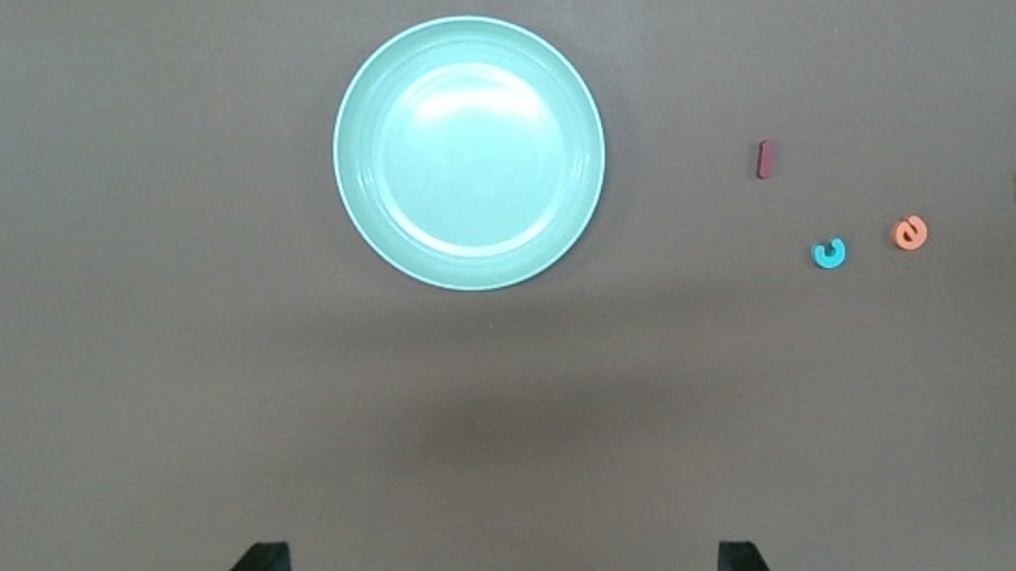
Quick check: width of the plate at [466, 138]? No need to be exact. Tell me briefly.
About 20cm across.

